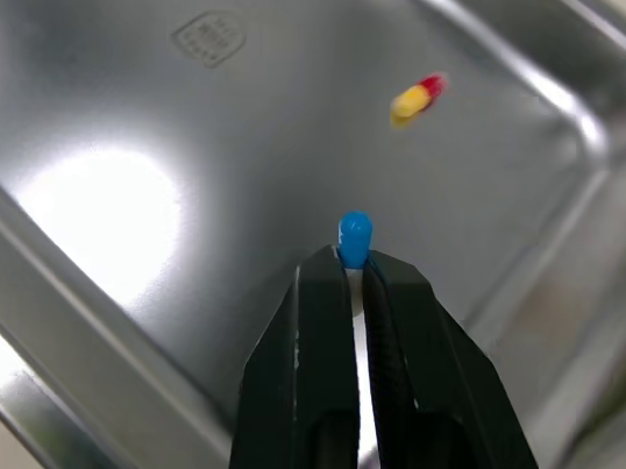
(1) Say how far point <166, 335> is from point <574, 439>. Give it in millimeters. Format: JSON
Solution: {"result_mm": 112}
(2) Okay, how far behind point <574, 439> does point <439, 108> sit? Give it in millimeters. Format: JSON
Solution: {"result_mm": 53}
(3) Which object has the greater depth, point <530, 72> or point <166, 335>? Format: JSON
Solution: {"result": "point <530, 72>"}
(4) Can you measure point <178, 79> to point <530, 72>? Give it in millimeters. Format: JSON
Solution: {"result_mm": 134}
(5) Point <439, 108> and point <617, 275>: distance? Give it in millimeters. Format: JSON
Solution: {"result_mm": 83}
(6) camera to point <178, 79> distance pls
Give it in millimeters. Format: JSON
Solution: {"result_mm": 154}
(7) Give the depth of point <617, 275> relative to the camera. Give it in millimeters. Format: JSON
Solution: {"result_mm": 132}
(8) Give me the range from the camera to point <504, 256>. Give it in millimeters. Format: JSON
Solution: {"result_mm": 152}
